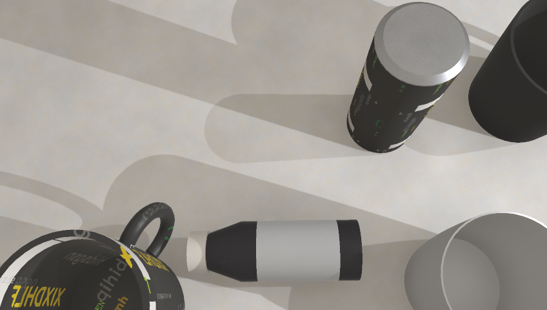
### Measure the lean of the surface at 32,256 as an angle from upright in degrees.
0

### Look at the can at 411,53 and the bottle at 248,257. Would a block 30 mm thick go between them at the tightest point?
Yes.

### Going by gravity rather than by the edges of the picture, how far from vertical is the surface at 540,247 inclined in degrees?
1

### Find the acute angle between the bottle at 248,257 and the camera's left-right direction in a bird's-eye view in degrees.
1

